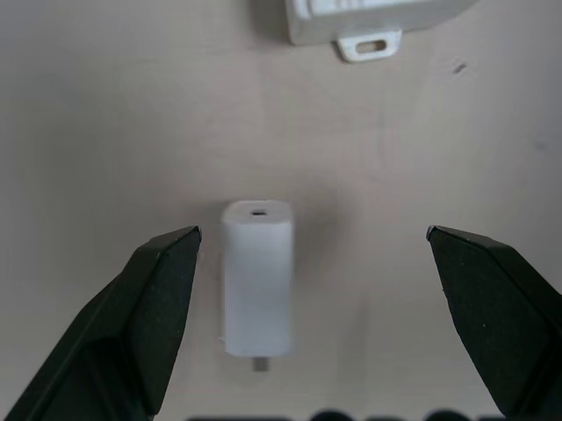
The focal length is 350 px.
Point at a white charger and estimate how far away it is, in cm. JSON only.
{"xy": [255, 277], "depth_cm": 10.9}
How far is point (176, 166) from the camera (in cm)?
13.1
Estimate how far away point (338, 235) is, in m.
0.140
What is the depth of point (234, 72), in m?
0.125
